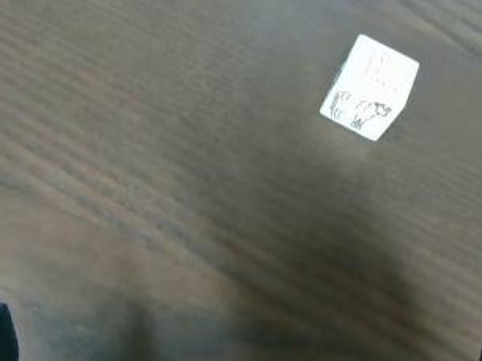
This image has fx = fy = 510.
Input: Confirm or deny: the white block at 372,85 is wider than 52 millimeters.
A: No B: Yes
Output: A
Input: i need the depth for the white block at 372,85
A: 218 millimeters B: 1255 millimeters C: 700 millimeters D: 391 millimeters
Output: A
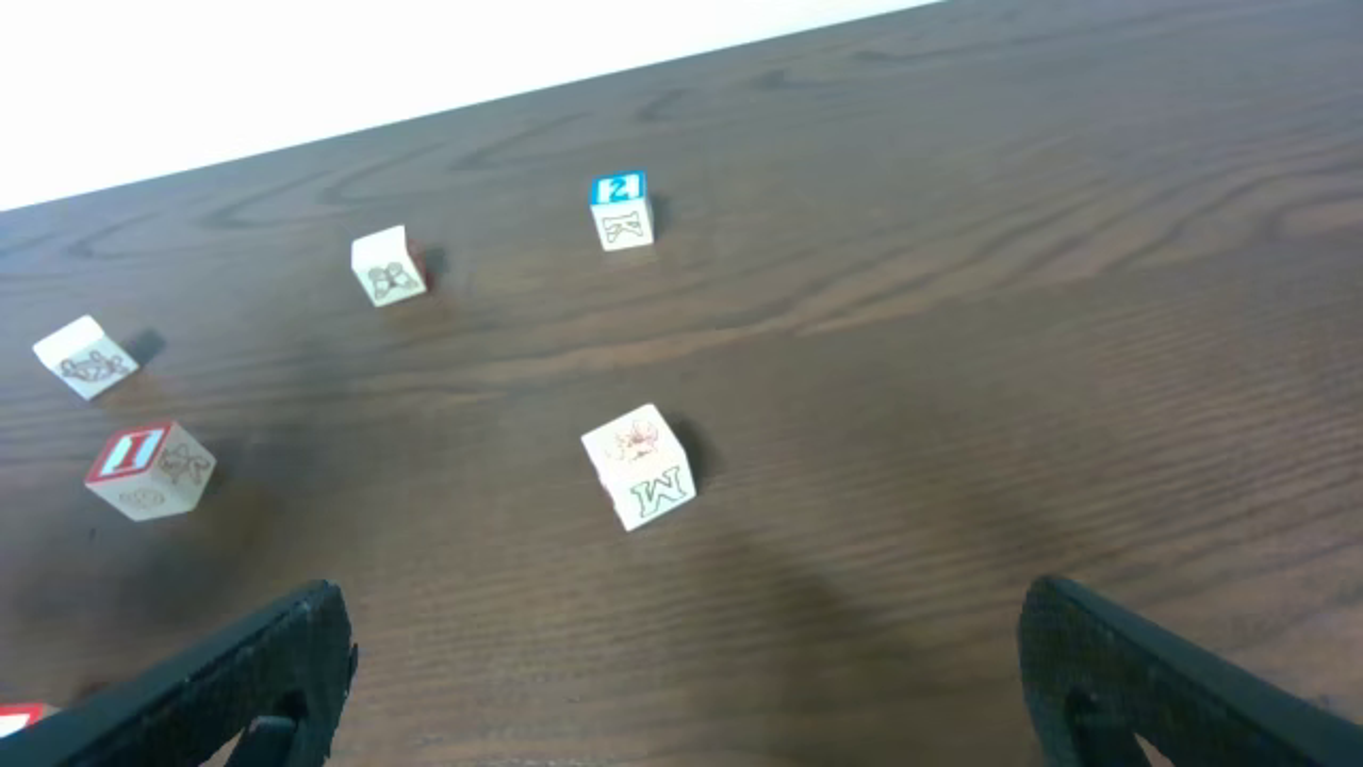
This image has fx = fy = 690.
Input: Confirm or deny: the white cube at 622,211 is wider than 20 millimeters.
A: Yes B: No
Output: A
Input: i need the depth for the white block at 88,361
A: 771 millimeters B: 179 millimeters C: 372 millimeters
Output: C
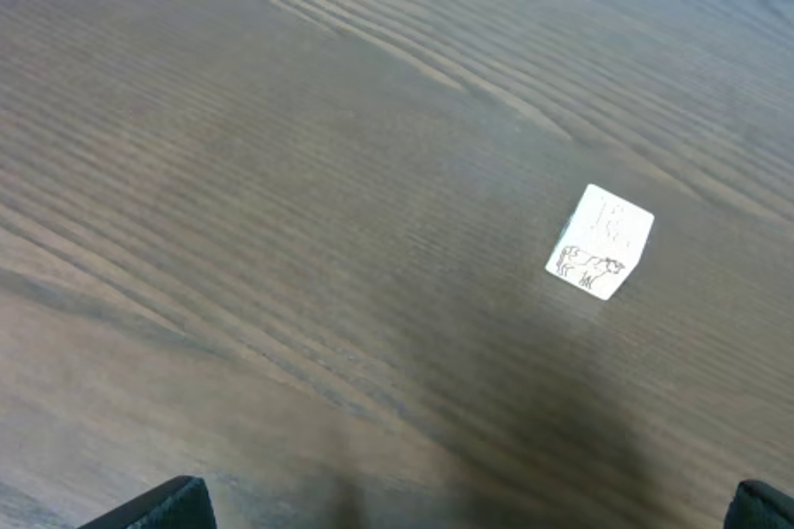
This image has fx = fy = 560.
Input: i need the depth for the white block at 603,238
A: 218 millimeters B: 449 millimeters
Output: A
